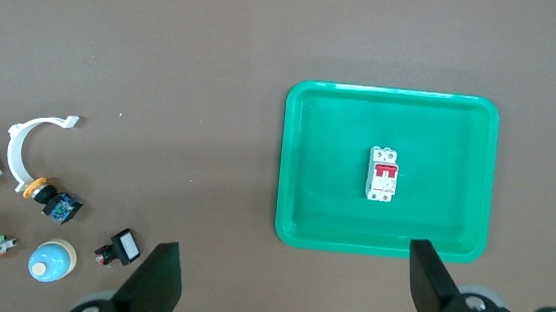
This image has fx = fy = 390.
The green tray near x=442, y=135: how wide in centimeters?
Answer:
Just about 33.1 cm.
How far away does the green tray near x=442, y=135 sit from the point where this was shot in centimeters?
Answer:
It's 63.0 cm away.
